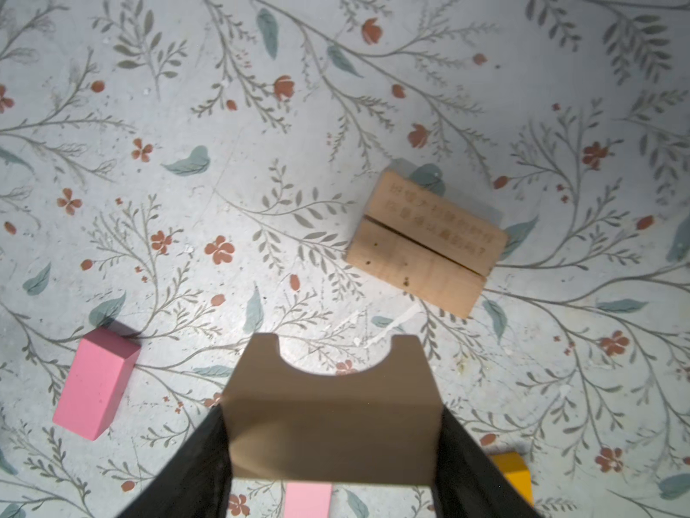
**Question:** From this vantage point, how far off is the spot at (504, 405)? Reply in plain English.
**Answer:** The spot at (504, 405) has a depth from the camera of 8in.

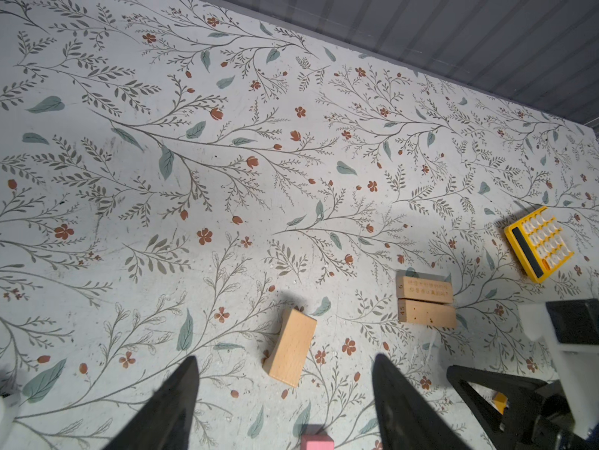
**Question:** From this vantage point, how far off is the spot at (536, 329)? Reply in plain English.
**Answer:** The spot at (536, 329) has a depth from the camera of 9in.

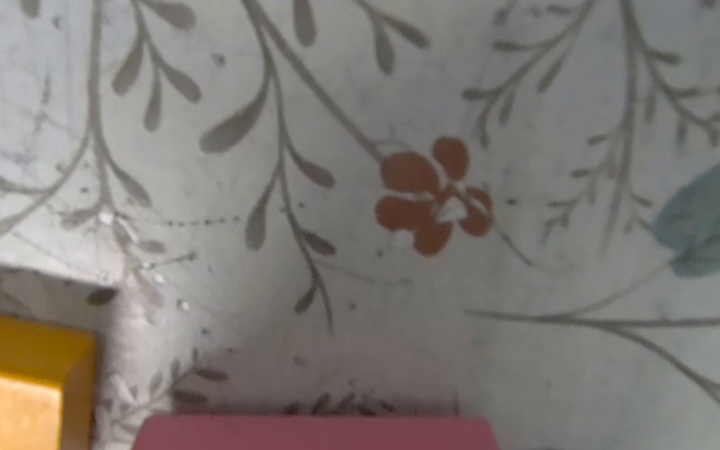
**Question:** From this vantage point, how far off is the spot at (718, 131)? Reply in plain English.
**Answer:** The spot at (718, 131) has a depth from the camera of 3in.

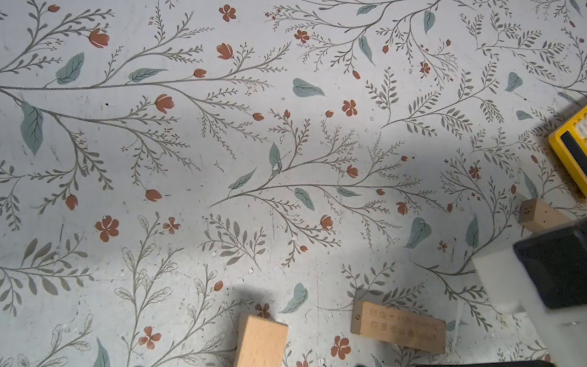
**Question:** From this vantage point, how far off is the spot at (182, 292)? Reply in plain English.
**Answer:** The spot at (182, 292) has a depth from the camera of 8in.

